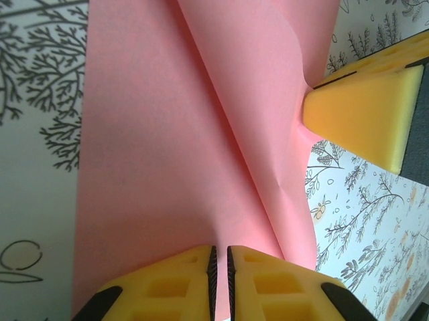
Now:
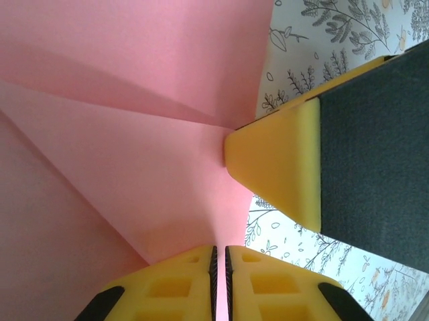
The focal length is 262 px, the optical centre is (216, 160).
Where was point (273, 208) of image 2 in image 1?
[330, 165]
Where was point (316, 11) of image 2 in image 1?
out of view
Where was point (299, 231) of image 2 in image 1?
[348, 189]
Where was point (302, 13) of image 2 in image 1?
out of view
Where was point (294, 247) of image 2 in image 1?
[343, 204]
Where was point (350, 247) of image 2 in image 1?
[386, 207]
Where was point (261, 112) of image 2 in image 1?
[326, 72]
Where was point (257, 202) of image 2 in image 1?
[318, 159]
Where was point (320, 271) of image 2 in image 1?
[361, 229]
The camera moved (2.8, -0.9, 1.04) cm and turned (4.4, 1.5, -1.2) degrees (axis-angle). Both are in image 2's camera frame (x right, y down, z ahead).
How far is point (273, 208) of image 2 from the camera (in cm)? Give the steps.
In image 1: (330, 165)
Lens distortion: small
With the camera's turn undone = (330, 165) rotated by (-4.4, -1.5, 1.2) degrees = (322, 187)
Parallax in x = 322 - 273 = 49 px
Pixels from centre = 322 - 216 = 106 px
Depth = (focal length × move right - pixels from centre × move ahead) / parallax = (262 × 2.8 - 106 × 1.04) / 49 = (733.6 - 110.24) / 49 = 623.36 / 49 = 12.7 cm
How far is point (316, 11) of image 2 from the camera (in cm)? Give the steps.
In image 1: out of view, so can't triangulate
Depth ≈ 12.5 cm
